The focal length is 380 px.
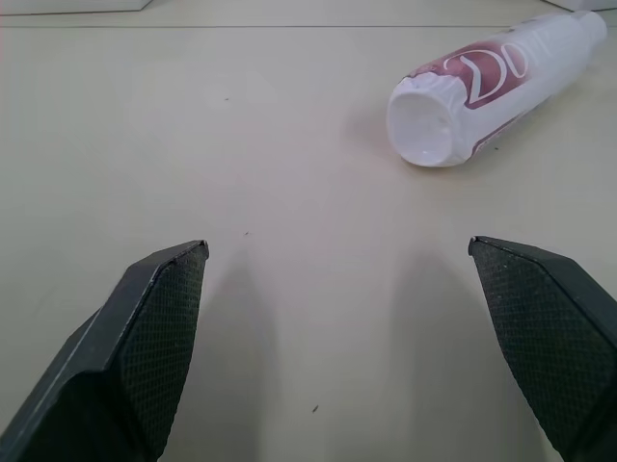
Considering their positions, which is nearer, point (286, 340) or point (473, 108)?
point (286, 340)

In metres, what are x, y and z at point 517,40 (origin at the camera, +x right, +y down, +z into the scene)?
(0.091, -0.081, 0.160)

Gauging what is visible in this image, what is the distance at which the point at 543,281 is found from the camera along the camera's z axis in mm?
71

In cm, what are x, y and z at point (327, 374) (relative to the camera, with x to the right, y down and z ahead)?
(0.6, 3.7, 9.8)

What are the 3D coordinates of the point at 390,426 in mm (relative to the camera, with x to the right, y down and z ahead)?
(21, 47, 90)

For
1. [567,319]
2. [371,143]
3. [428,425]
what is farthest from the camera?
[371,143]

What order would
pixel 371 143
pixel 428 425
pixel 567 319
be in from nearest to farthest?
pixel 567 319, pixel 428 425, pixel 371 143

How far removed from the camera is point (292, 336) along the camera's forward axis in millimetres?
105

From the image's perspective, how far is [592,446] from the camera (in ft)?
0.200

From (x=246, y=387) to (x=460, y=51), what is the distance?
14.6cm

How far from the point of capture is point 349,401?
0.307 feet

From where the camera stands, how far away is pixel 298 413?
92 mm

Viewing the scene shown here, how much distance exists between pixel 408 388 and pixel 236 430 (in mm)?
43

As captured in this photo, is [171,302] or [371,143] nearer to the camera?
[171,302]

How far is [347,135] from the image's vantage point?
0.176 meters

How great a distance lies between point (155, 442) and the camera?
0.065 m

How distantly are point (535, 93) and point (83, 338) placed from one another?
186 mm

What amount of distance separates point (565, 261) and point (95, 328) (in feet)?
0.279

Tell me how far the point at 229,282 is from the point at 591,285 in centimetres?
9.0

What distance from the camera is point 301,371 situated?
9.9 centimetres

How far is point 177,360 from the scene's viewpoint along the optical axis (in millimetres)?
75

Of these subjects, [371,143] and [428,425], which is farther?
[371,143]
